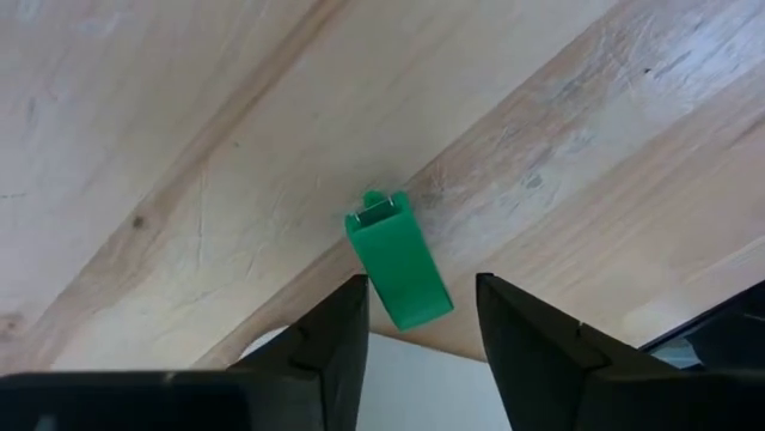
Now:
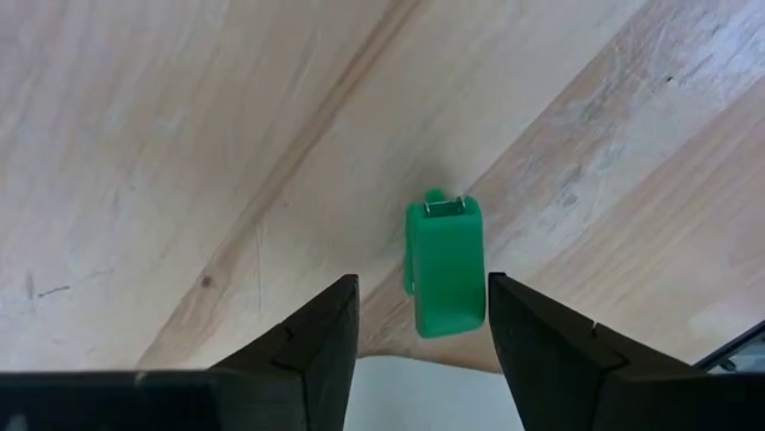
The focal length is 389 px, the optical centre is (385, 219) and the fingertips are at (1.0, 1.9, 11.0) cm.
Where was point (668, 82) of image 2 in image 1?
[646, 73]
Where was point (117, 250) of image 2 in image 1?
[31, 173]
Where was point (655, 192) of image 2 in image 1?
[617, 184]
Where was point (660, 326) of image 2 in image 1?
[601, 317]
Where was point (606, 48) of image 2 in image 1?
[595, 25]
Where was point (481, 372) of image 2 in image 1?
[436, 352]
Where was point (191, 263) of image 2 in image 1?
[121, 200]
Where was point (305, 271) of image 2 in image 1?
[253, 222]
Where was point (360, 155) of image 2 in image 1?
[323, 103]
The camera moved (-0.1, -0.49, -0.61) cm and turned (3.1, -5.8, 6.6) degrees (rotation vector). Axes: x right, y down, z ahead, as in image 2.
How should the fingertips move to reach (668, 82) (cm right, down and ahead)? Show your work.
Same point in image 1: (646, 73)
Lens distortion: small
Without the rotation = (646, 73) rotated by (-3.1, 5.8, -6.6) degrees = (682, 54)
Disparity in y = 54 - 82 = -28 px
Pixels from centre = 54 - 219 = -165 px
Depth = (focal length * move down - pixels from centre * move ahead) / disparity = (389 * (-0.49) - (-165) * (-0.61)) / (-28) = (-190.61 - 100.65) / (-28) = -291.26 / (-28) = 10.4 cm
Right of the camera = (x - centre x) * depth / focal length = (668 - 385) * 10.4 / 389 = 7.6 cm
Down from the camera = (y - centre y) * depth / focal length = (82 - 219) * 10.4 / 389 = -3.7 cm
From the fingertips = (right, down, depth) - fingertips = (7.6, -3.7, 10.4) - (1.0, 1.9, 11.0) = (6.6, -5.6, -0.6) cm
Is that point where the fingertips would close? no
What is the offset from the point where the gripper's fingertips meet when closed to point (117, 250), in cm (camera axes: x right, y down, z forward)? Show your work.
Same point in image 1: (31, 173)
Lens distortion: small
Without the rotation = (31, 173) rotated by (-3.1, 5.8, -6.6) degrees = (96, 232)
Disparity in x = 96 - 117 = -21 px
Pixels from centre = 96 - 385 = -289 px
Depth = (focal length * move right - pixels from centre * move ahead) / disparity = (389 * (-0.1) - (-289) * (-0.61)) / (-21) = (-38.9 - 176.29) / (-21) = -215.19 / (-21) = 10.2 cm
Right of the camera = (x - centre x) * depth / focal length = (117 - 385) * 10.2 / 389 = -7.0 cm
Down from the camera = (y - centre y) * depth / focal length = (250 - 219) * 10.2 / 389 = 0.8 cm
From the fingertips = (right, down, depth) - fingertips = (-7.0, 0.8, 10.2) - (1.0, 1.9, 11.0) = (-8.0, -1.1, -0.8) cm
Is that point where the fingertips would close? no
